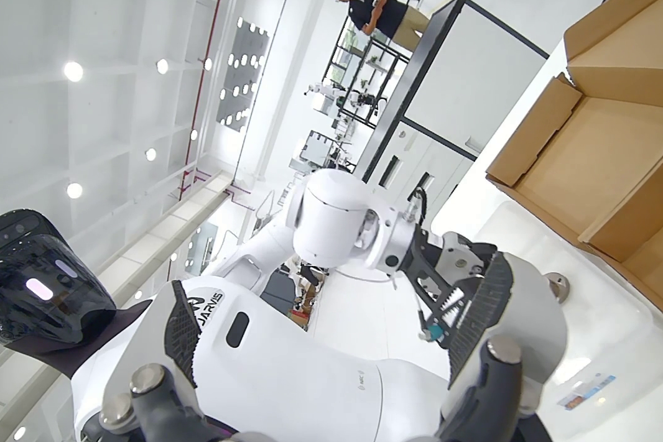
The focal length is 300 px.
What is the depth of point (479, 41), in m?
0.850
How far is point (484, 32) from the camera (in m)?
0.835
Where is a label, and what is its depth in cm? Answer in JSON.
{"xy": [584, 390], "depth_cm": 34.2}
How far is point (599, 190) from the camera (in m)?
0.423
